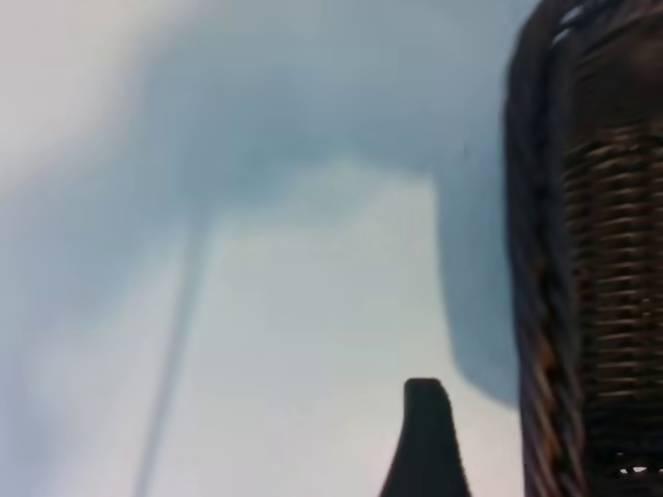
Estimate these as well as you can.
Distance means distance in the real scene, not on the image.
point <28, 224> → point <78, 427> length:
8.2 centimetres
distance camera to point <289, 220>:
19.8 centimetres
point <328, 376> distance to camera:
20.1 centimetres
sensor-to-point <233, 171> distance:
19.8 centimetres
sensor-to-point <78, 427> distance:
21.2 centimetres
3D dist point <69, 244> to point <328, 376>:
11.1 centimetres
3D dist point <198, 97> to point <289, 220>:
5.6 centimetres
